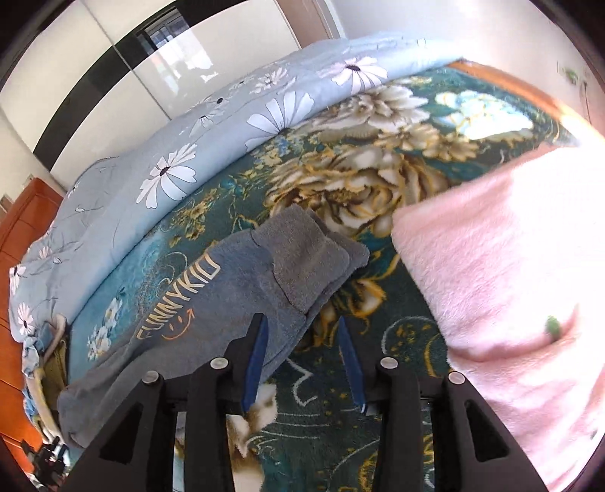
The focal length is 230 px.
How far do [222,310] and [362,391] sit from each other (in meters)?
0.180

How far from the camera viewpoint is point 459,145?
230mm

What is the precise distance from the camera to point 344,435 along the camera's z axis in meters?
0.138

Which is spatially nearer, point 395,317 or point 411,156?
point 395,317

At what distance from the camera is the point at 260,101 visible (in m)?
0.420

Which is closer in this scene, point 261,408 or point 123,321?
point 261,408

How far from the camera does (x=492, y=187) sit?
4.02 inches

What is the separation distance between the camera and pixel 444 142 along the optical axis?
242mm

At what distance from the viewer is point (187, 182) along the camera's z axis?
398 mm

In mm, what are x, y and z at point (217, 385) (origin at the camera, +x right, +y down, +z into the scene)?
(-28, 42, 66)

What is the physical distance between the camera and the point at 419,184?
0.226 m

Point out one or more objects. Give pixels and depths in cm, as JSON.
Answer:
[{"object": "grey sweater", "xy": [212, 303], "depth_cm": 22.3}]

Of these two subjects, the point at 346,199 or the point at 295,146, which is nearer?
the point at 346,199

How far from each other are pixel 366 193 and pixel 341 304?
13.1 cm

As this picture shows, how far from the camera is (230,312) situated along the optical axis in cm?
21.4

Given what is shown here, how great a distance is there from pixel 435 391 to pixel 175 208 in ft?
1.682

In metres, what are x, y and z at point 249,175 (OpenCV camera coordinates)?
(-0.087, -0.145, 0.369)

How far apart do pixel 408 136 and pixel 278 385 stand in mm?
347
